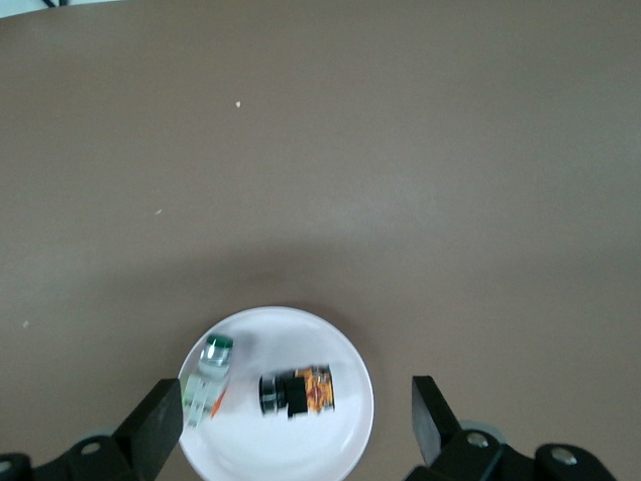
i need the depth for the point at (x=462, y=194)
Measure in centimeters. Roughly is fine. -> approximately 38cm
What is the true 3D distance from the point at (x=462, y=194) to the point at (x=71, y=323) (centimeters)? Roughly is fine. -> approximately 40cm
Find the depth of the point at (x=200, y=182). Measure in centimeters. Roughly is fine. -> approximately 38cm
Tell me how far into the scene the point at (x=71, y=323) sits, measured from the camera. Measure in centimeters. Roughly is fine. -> approximately 38cm
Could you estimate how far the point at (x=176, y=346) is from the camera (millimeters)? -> approximately 377mm
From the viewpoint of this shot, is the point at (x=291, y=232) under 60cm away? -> yep
